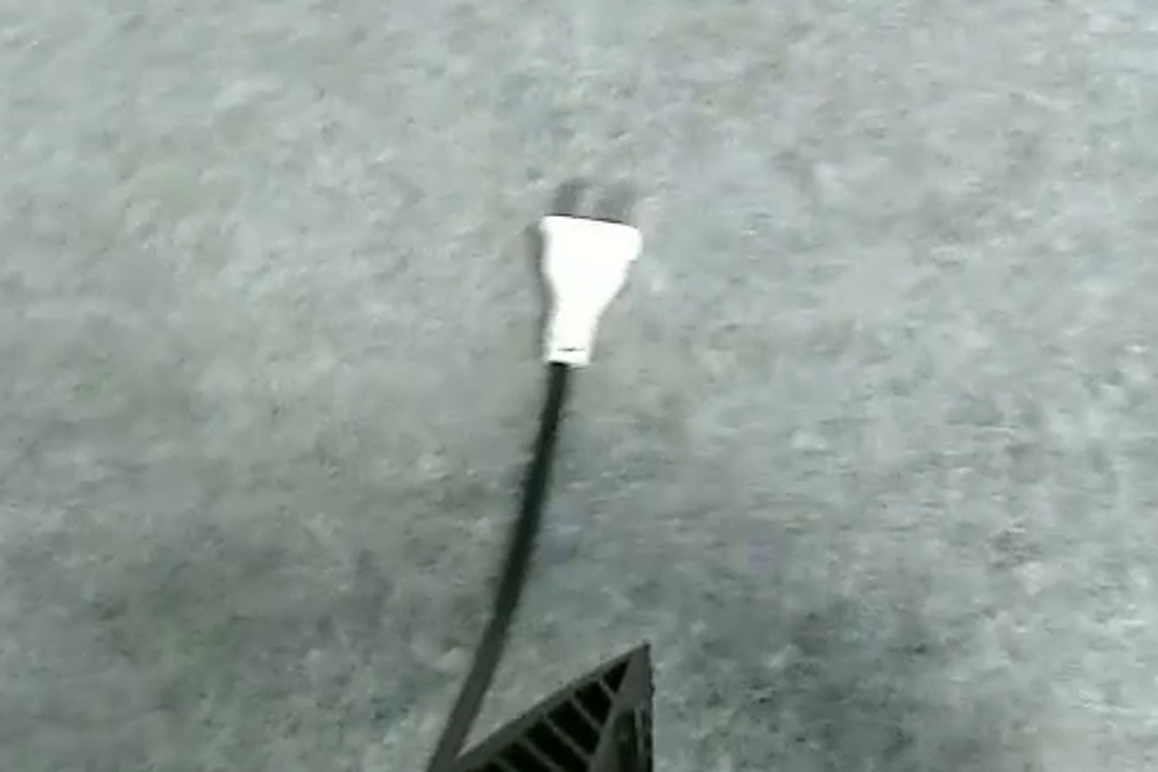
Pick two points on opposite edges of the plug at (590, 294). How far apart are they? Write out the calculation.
Real span ≈ 3.5 cm
Opposite edges: (590, 219), (590, 354)
Span in the image = 354 - 219 = 135 px
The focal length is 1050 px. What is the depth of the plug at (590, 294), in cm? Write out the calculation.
Distance = focal length * real span / span in the image = 1050 * 3.5 / 135 = 27.2 cm
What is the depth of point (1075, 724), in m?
0.244
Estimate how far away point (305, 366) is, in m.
0.284
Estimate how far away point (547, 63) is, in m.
0.306
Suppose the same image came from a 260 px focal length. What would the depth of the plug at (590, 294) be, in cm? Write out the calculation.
Distance = focal length * real span / span in the image = 260 * 3.5 / 135 = 6.7 cm
